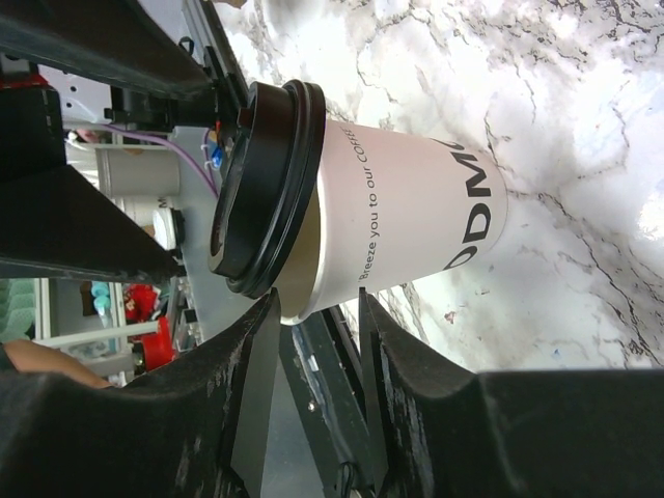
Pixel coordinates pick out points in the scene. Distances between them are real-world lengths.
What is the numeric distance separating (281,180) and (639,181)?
0.131m

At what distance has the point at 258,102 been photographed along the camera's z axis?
133 millimetres

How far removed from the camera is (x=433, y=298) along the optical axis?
0.815ft

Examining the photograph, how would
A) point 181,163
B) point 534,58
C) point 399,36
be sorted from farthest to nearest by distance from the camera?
point 181,163, point 399,36, point 534,58

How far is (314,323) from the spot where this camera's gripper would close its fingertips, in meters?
0.251

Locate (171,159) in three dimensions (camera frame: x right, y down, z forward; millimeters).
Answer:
(-358, -201, 888)

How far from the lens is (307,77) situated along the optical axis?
0.356 metres

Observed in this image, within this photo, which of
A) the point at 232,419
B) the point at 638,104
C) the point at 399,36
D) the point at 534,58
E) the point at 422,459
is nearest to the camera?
the point at 422,459

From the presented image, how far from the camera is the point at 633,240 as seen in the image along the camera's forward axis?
15.2cm

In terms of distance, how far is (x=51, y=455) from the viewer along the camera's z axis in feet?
0.122

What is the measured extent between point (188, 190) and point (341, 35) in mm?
605

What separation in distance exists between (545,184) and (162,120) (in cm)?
48.5

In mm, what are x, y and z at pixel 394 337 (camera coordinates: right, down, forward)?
(15, 21, 101)

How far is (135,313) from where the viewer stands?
2.085m

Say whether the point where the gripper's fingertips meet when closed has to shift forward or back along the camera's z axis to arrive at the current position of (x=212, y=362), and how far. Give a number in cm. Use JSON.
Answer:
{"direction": "back", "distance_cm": 6.3}

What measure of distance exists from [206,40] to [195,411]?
0.677 metres

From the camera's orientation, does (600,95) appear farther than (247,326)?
Yes

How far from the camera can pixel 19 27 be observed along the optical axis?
91 mm

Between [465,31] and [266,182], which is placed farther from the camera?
[465,31]

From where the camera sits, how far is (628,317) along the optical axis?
0.513 feet

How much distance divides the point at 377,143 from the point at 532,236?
89 mm

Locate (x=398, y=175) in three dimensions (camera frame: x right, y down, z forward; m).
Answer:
(0.024, -0.028, 0.153)

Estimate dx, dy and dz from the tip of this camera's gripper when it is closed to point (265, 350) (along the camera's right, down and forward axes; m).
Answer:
(-0.015, 0.010, -0.026)

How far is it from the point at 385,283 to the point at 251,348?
0.078 meters

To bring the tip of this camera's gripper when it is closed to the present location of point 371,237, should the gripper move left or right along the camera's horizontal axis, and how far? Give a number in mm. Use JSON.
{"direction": "right", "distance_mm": 19}

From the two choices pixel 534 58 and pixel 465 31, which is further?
pixel 465 31

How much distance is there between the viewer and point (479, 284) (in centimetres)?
21.7
